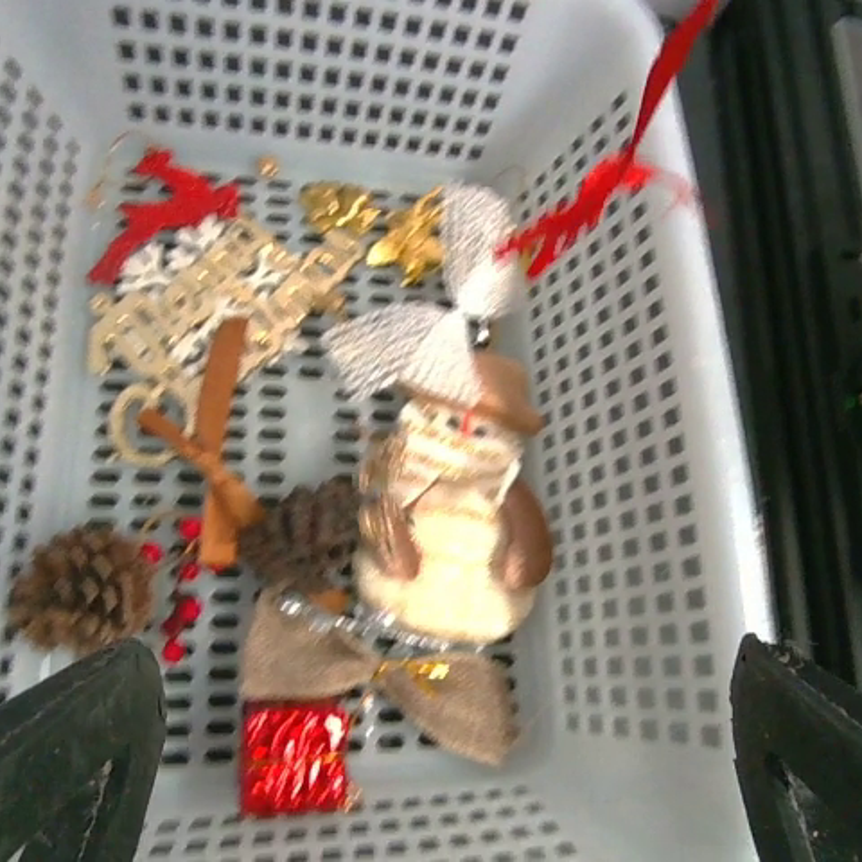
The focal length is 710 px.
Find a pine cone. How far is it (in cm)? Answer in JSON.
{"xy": [79, 597], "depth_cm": 23.1}
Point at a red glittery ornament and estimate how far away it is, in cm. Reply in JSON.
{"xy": [295, 744], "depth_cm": 23.3}
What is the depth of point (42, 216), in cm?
27.1
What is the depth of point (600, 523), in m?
0.273
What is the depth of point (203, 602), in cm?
26.9
